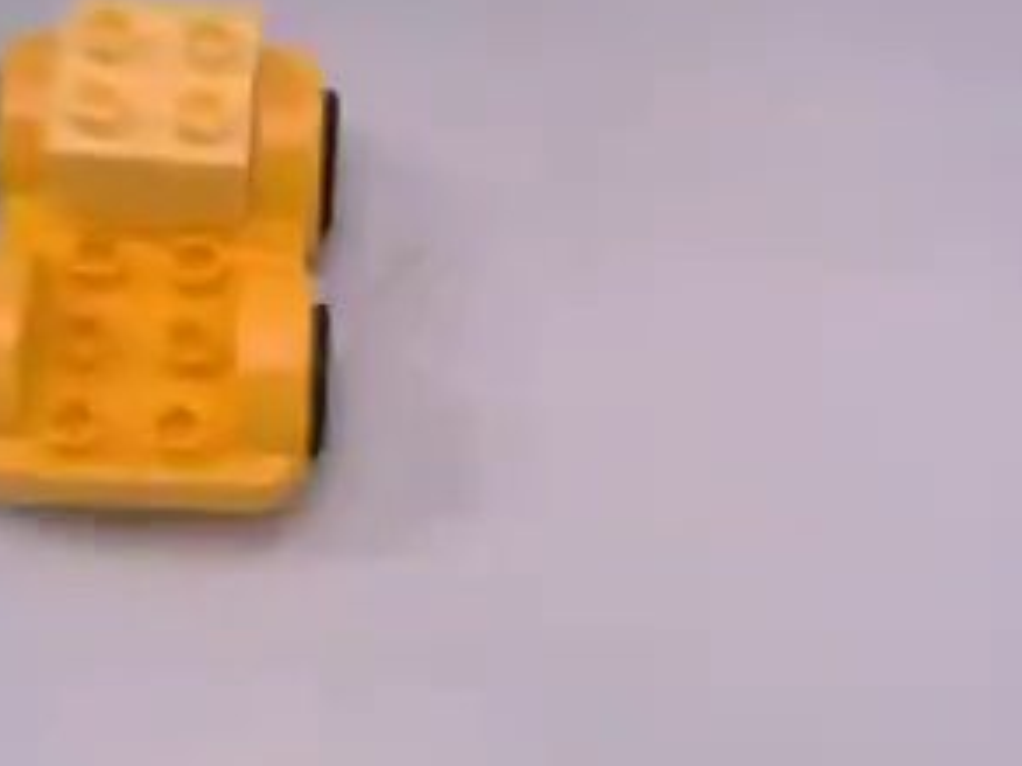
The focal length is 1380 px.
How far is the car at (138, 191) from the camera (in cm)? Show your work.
Actual size ≈ 8.7 cm
Opposite edges: (122, 512), (148, 2)
Size in the image = sqrt((148 - 122)^2 + (512 - 2)^2) = 511 px
Distance from the camera = focal length * actual size / size in the image = 1380 * 8.7 / 511 = 23.5 cm
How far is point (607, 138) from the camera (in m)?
0.29
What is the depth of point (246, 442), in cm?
21.3
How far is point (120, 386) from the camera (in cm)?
21.5
